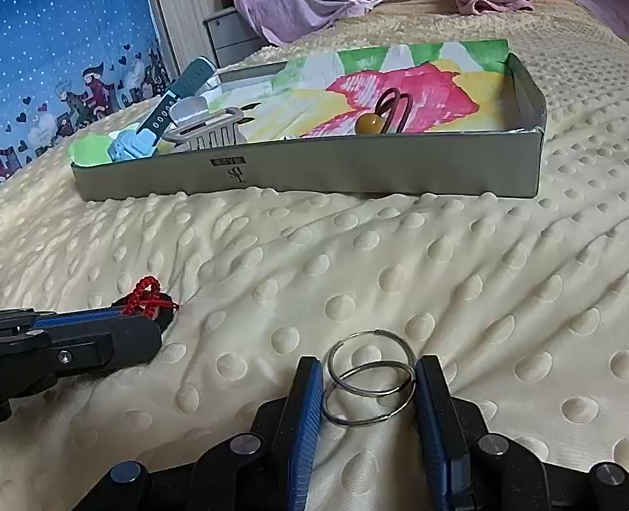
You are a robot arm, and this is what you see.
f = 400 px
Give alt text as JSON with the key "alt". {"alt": "A gripper with blue-lined jaws holds metal rings over a cream dotted bedspread, with a shallow grey box of small items behind."}
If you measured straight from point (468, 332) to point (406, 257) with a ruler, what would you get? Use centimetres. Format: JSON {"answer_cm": 4.2}
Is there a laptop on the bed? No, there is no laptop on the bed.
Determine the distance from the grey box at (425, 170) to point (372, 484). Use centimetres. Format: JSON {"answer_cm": 14.2}
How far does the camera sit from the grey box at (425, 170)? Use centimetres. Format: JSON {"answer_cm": 18.2}
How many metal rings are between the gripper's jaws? Two metal rings.
